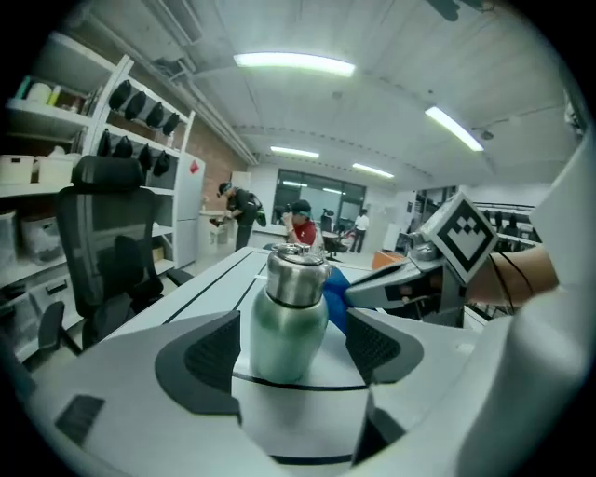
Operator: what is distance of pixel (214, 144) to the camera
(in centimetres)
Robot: 260.6 cm
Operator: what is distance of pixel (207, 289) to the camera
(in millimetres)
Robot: 249 mm
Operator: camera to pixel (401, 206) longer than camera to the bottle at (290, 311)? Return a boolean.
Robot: true
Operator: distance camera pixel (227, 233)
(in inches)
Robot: 119.5 in
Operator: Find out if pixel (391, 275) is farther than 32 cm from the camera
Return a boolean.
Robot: false
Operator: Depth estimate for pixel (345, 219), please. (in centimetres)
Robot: 494.7 cm
